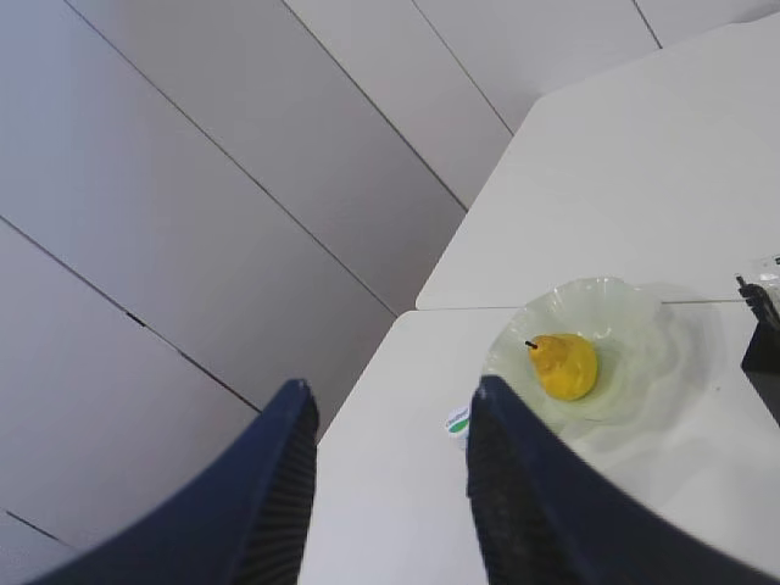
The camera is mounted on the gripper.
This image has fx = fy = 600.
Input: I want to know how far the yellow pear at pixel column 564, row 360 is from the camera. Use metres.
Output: That's 0.641 metres.
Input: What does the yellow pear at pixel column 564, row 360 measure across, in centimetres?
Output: The yellow pear at pixel column 564, row 360: about 6.8 centimetres.
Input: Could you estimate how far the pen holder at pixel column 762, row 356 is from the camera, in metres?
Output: 0.462 metres, roughly.
